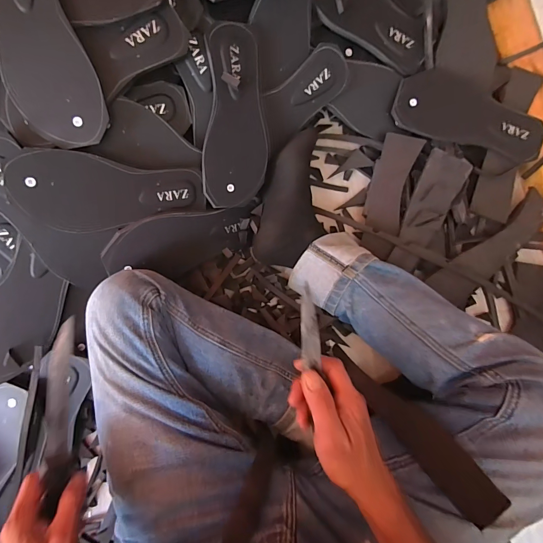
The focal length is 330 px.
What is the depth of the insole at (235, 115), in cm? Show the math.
Opposite edges: (235, 23), (235, 208)
True size ~ 27.0 cm
Size in the image = 208 - 23 = 185 px
Depth = focal length * true size / size in the image = 330 * 27.0 / 185 = 48.2 cm
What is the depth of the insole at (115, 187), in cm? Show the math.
Opposite edges: (3, 176), (202, 207)
True size ~ 27.2 cm
Size in the image = sqrt((202 - 3)**2 + (207 - 176)**2) = 201 px
Depth = focal length * true size / size in the image = 330 * 27.2 / 201 = 44.7 cm
